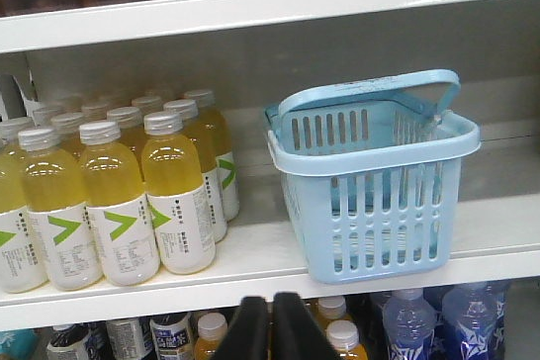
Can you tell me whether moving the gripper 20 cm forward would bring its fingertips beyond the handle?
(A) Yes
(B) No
(B)
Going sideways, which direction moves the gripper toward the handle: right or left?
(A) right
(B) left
(A)
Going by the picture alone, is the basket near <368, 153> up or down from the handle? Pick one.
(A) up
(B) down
(B)
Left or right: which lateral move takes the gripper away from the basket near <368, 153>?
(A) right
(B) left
(B)
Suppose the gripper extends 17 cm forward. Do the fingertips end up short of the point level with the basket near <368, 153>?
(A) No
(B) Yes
(B)
